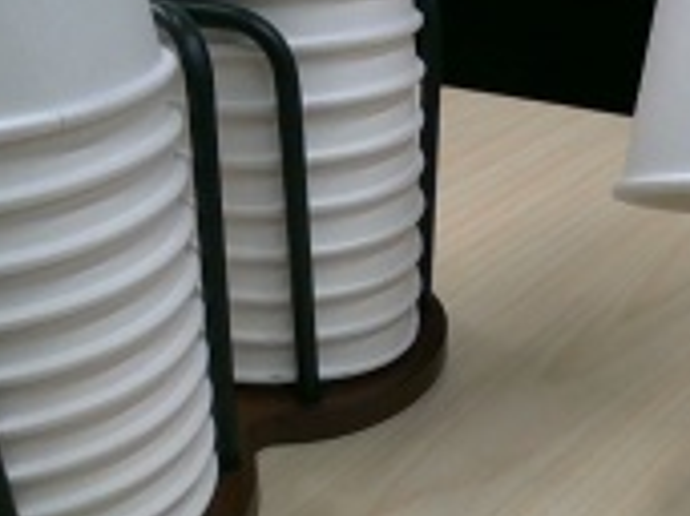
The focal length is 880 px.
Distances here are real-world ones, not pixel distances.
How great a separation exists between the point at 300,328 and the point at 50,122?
115 millimetres

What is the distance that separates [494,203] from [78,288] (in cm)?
28.3

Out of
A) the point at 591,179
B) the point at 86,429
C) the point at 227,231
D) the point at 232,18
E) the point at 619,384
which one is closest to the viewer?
the point at 86,429

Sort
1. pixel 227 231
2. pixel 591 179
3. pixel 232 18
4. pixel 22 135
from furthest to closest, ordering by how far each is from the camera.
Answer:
pixel 591 179, pixel 227 231, pixel 232 18, pixel 22 135

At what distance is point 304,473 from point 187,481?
51mm

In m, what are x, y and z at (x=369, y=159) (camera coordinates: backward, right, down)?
(-0.246, 0.007, -0.028)

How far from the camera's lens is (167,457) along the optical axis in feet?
0.657

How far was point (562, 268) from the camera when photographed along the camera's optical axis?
1.183 ft

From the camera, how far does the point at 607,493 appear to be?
0.241m

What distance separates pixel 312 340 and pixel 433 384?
0.178ft

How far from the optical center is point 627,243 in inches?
14.88

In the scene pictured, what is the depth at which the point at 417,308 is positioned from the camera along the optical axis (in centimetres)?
29.3

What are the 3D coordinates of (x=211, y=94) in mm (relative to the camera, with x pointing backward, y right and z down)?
(-203, -31, -38)

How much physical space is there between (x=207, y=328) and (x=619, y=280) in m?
0.191

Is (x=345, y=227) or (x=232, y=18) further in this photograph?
(x=345, y=227)

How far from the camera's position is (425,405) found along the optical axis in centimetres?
28.0

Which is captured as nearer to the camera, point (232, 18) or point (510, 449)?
point (232, 18)

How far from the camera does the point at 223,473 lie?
23.6 centimetres

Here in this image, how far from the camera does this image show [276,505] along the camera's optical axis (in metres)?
0.241

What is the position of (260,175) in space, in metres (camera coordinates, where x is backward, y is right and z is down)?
(-0.235, -0.023, -0.022)

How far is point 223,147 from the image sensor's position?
233mm

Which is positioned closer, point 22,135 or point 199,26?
point 22,135

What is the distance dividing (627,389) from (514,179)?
187 mm
